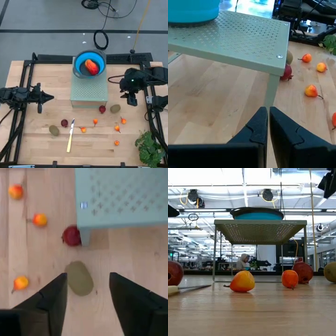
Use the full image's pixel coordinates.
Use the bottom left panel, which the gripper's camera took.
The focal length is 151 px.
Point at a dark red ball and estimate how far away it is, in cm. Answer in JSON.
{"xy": [72, 236], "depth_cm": 31.0}
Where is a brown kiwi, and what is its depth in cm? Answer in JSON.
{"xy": [79, 278], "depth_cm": 29.7}
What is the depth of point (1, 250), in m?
0.361
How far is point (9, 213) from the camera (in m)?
0.371
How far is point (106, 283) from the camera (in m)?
0.327
